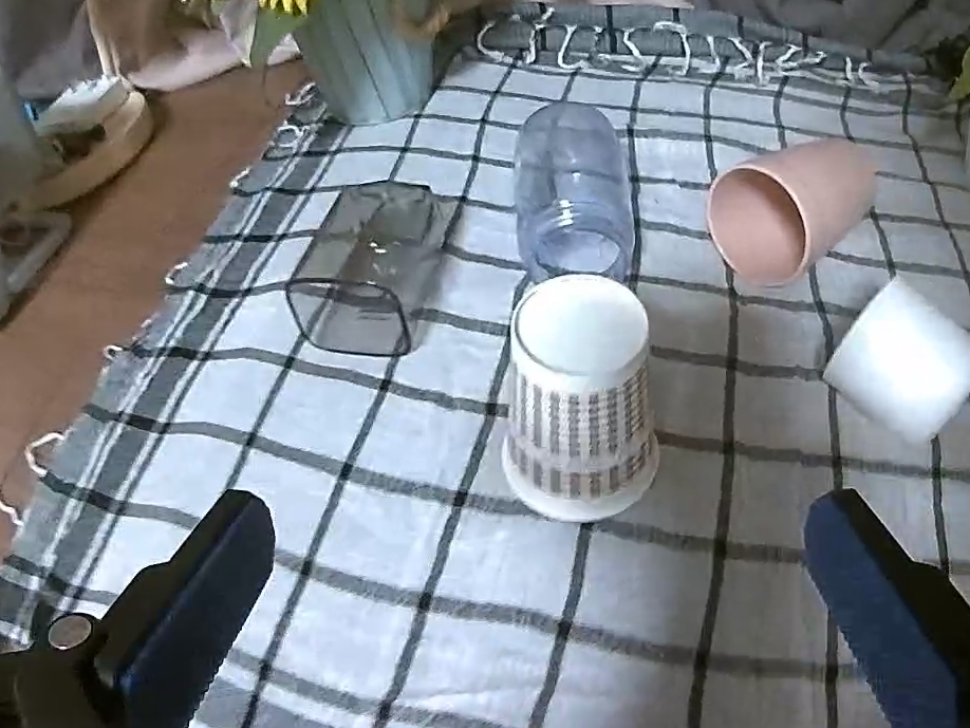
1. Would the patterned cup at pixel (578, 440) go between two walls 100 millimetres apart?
Yes.
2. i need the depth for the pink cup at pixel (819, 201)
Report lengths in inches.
13.1 inches.
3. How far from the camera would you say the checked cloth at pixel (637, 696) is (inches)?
8.7 inches.
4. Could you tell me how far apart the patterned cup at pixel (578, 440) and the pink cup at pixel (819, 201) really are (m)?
0.200 metres.
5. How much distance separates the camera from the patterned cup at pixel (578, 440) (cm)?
24.1 centimetres.
